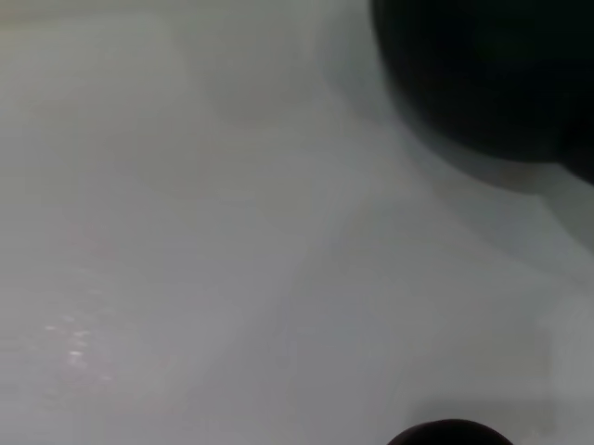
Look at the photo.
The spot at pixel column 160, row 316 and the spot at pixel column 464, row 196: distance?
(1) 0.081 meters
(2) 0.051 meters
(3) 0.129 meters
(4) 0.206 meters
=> 3
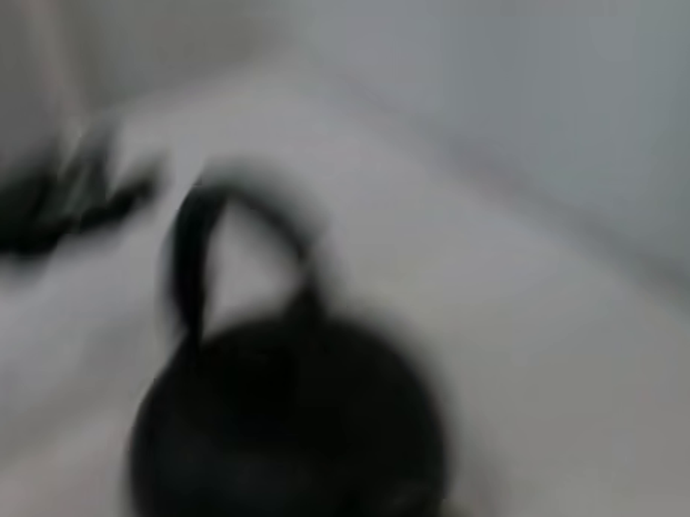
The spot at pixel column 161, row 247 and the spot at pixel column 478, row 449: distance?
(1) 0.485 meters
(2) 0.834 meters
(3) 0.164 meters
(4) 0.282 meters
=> 4
